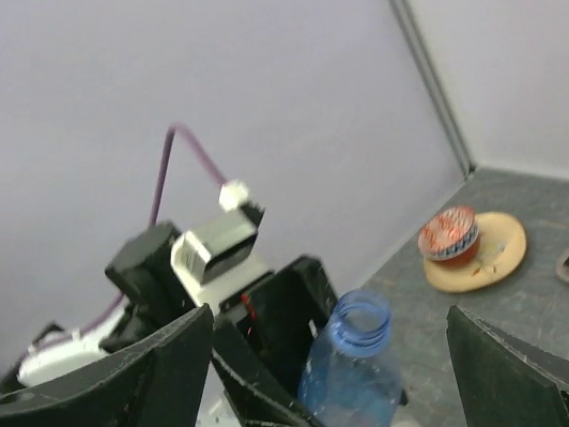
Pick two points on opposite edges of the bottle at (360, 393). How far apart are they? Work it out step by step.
Real size ≈ 6.3 cm
Opposite edges: (303, 375), (398, 405)
Size in pixels = √((398 - 303)² + (405 - 375)²) = 100 px
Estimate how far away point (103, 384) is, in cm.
8.1
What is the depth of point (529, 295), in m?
0.69
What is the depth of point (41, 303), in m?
0.69
